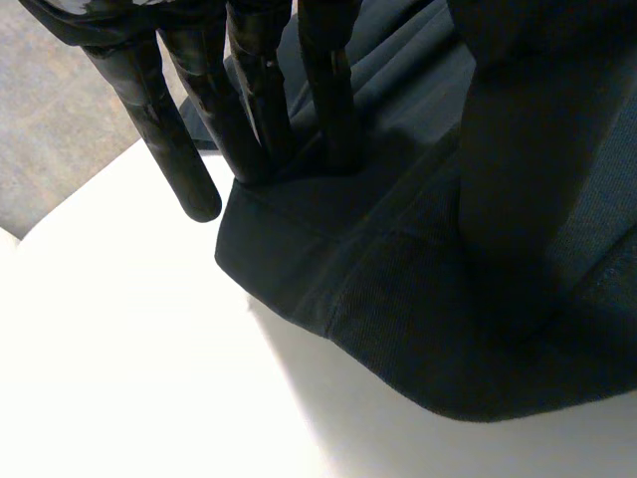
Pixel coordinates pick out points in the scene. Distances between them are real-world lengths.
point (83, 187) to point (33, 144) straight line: 4 in
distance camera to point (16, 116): 23 in
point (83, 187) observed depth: 24 in
